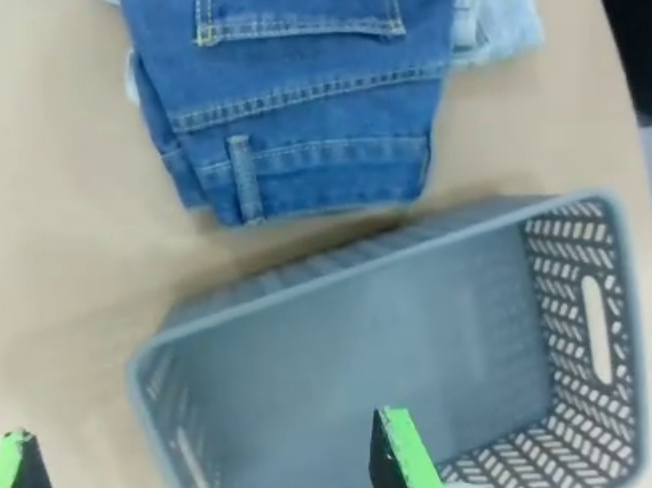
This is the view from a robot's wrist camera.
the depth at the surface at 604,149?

Close to 45.4 centimeters.

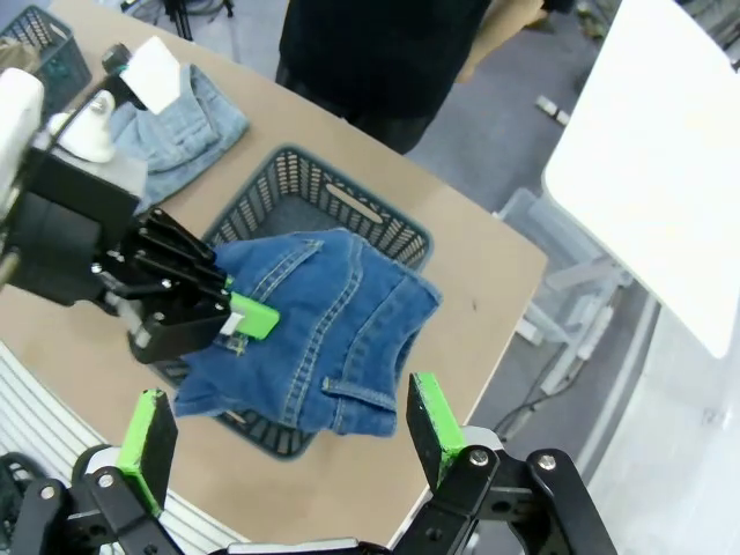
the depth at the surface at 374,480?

Close to 53.0 centimeters.

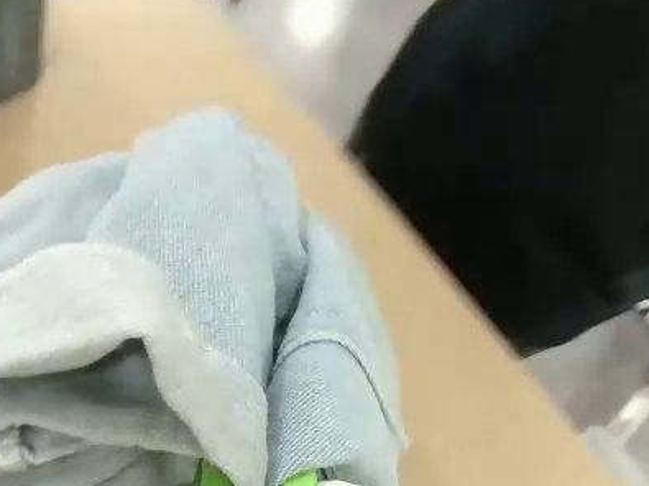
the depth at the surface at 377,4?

Close to 184.5 centimeters.

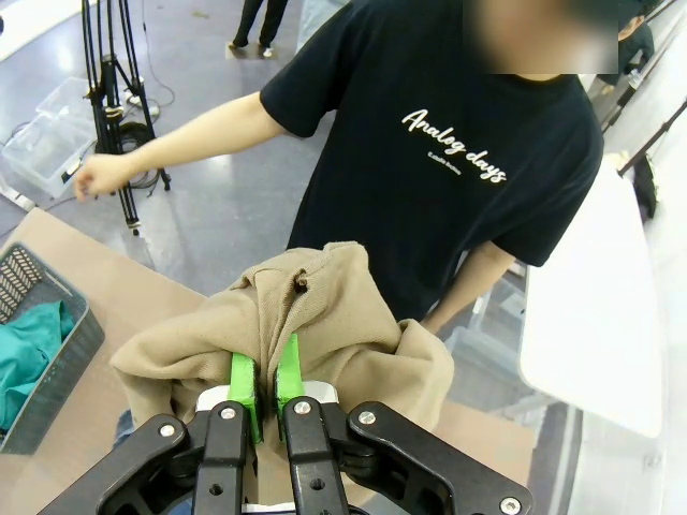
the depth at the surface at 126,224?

Close to 166.1 centimeters.

